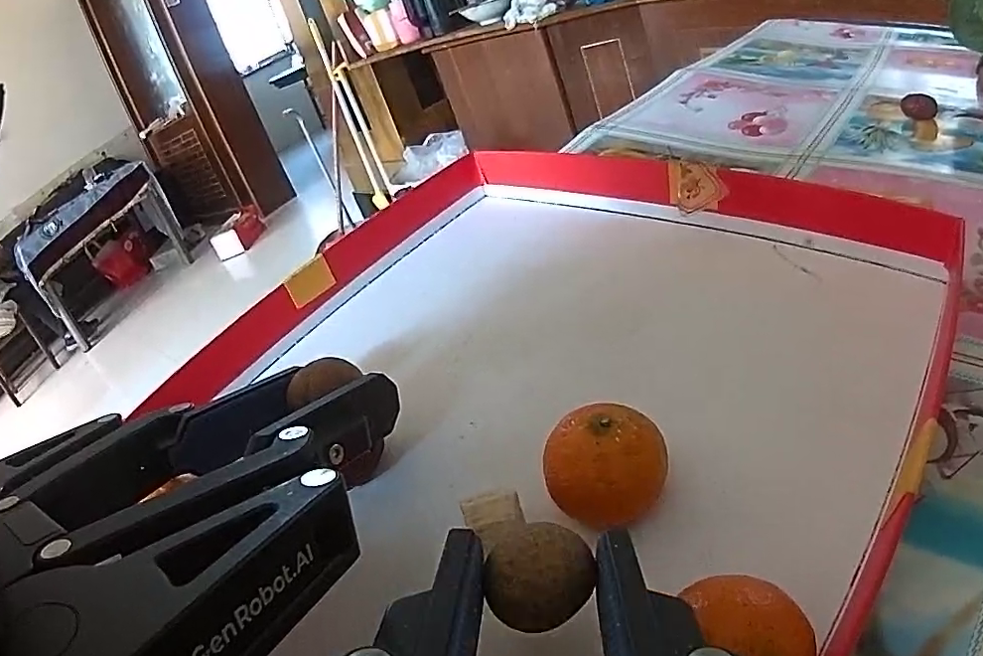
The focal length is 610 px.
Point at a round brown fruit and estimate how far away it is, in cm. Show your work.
Position in the image: (536, 566)
Edge pixels: (540, 522), (540, 631)
Size in pixels = 631 − 522 = 109 px
Actual size ≈ 2.1 cm
Depth = focal length × actual size ÷ size in pixels = 610 × 2.1 ÷ 109 = 11.8 cm
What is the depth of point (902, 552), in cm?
13.4
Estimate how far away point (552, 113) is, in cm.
145.9
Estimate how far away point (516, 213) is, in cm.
31.6
